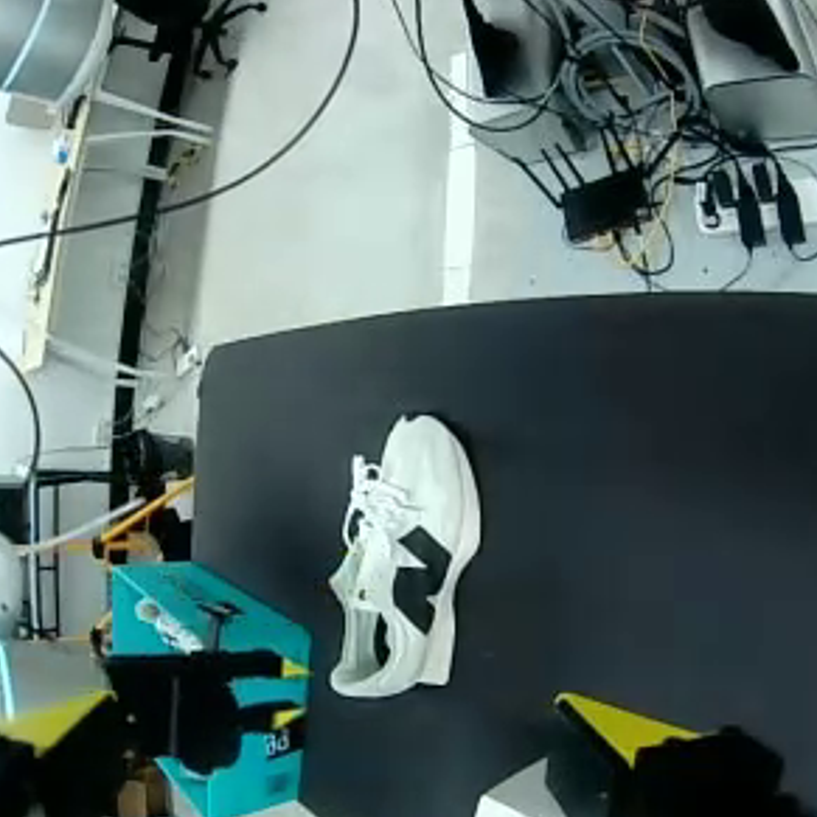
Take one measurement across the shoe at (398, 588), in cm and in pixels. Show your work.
Physical size ≈ 28.0 cm
Edge pixels: (377, 696), (433, 418)
Apparent size = √((433 - 377)² + (696 - 418)²) = 284 px
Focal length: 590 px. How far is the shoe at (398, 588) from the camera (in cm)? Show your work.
Depth = focal length × physical size / apparent size = 590 × 28.0 / 284 = 58.2 cm
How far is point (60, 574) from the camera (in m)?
3.280
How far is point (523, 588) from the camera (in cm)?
53.4
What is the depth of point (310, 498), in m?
0.798
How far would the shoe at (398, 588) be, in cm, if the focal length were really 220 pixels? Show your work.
Depth = focal length × physical size / apparent size = 220 × 28.0 / 284 = 21.7 cm
